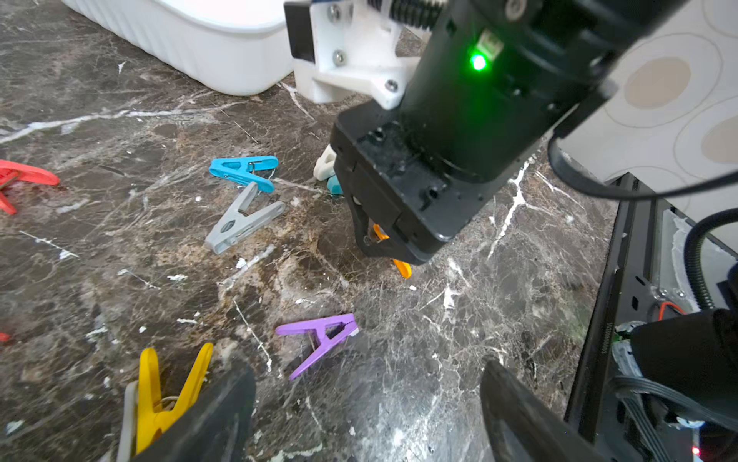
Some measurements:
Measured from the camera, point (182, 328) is 15 centimetres away.
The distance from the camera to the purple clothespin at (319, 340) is 16 centimetres.
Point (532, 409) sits 7 centimetres from the camera.
